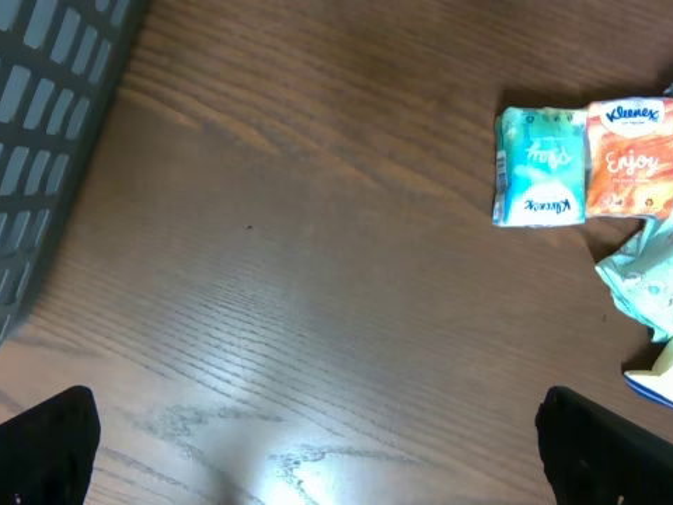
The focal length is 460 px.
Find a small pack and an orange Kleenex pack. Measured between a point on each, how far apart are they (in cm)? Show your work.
Small pack: pixel (539, 201), depth ≈ 28.7 cm
Orange Kleenex pack: pixel (633, 124), depth ≈ 27.9 cm
Gap in the image plane ≈ 7.2 cm
Depth gap = 28.7 - 27.9 = 0.8 cm
Distance = √(gap in the image plane² + depth gap²) = √(7.2² + 0.8²) = 7.2 cm
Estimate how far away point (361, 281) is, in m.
0.327
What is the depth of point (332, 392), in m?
0.335
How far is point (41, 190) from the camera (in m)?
0.267
